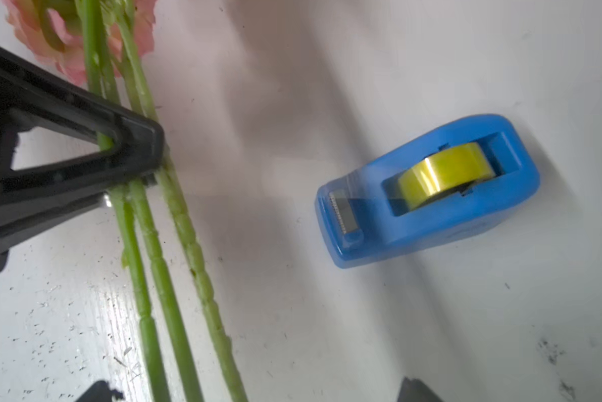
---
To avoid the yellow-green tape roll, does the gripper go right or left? left
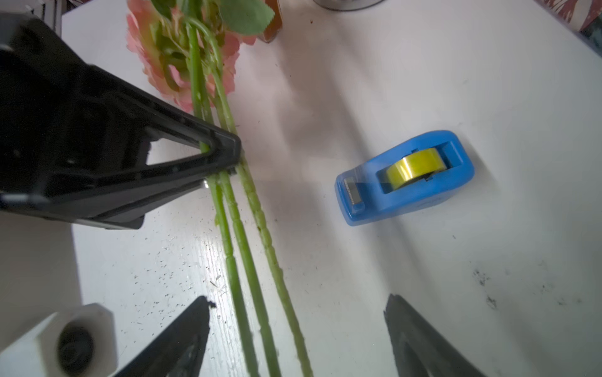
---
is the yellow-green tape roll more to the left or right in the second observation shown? right
